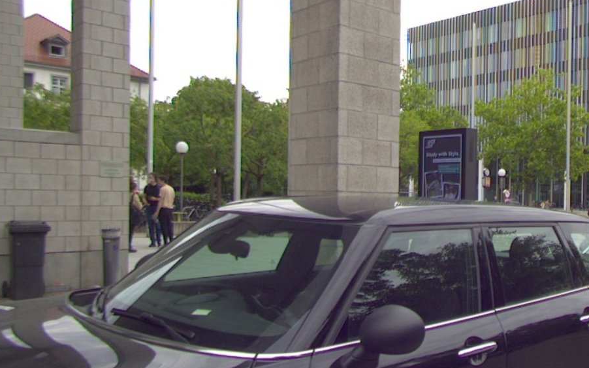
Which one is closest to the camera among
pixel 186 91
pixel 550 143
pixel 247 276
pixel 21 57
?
pixel 247 276

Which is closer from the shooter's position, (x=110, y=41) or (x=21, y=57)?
(x=110, y=41)

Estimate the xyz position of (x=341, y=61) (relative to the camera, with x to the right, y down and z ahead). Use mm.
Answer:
(364, -885, 4907)

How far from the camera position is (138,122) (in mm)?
26224

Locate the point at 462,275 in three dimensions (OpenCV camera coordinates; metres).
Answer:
(1.05, 0.55, 3.94)

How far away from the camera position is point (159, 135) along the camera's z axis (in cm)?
2700

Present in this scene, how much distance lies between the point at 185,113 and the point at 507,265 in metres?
25.7

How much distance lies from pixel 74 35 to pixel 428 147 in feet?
19.3

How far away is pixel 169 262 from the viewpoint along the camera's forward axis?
3.35 metres

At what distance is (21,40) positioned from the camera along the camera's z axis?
14256mm

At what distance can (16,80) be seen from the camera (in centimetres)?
1415

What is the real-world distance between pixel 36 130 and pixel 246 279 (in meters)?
6.33

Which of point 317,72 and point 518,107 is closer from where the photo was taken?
point 317,72

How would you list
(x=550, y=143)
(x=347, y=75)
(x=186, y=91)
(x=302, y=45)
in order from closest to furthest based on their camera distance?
(x=347, y=75), (x=302, y=45), (x=186, y=91), (x=550, y=143)

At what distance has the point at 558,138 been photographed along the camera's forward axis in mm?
41008

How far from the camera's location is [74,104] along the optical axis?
9.64 meters

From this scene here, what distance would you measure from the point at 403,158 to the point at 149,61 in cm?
1768

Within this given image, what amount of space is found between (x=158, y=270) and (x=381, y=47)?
107 inches

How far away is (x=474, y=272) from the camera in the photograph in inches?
152

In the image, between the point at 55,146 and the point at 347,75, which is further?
the point at 55,146

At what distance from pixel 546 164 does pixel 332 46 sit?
40.1m

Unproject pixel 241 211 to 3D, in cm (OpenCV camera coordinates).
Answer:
(-23, 12, 299)

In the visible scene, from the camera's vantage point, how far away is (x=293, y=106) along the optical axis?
17.3 ft
